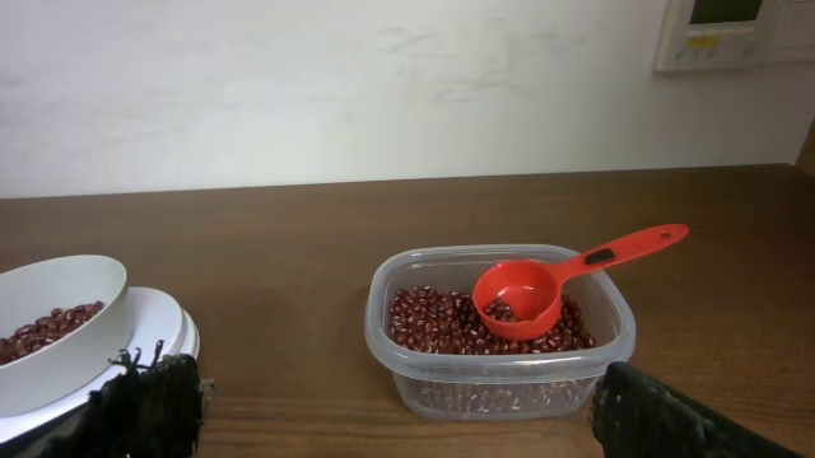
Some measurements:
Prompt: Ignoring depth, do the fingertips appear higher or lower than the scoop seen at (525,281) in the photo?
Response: The fingertips are lower in the photo.

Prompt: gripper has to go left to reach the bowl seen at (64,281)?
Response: yes

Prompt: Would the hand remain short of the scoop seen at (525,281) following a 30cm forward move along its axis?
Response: no

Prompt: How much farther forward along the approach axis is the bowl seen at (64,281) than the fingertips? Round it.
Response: Around 8in forward.

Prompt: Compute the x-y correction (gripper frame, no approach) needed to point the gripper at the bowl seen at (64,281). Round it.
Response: The gripper should go 10in left and 4in down.

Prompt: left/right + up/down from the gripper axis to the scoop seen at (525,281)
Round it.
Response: It's 3in right and 4in down.

